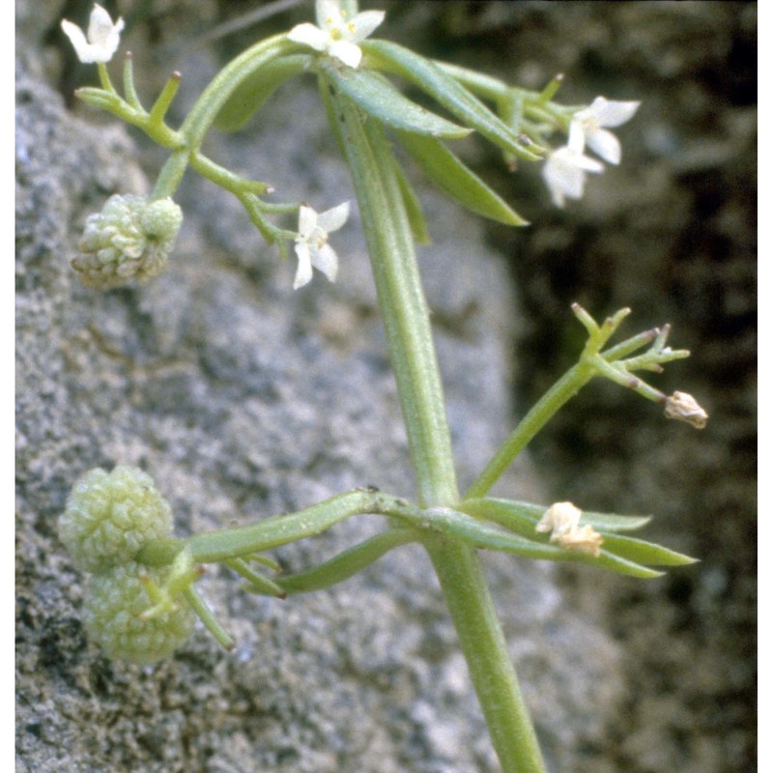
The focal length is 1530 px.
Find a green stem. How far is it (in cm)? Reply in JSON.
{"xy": [432, 431], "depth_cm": 4.4}
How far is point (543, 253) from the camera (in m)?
0.063
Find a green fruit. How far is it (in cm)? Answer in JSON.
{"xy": [113, 517], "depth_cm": 4.0}
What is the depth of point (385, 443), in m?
0.056
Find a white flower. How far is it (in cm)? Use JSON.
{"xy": [317, 242], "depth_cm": 4.4}
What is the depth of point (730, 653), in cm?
5.8
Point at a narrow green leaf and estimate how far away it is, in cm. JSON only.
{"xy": [522, 544], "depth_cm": 4.0}
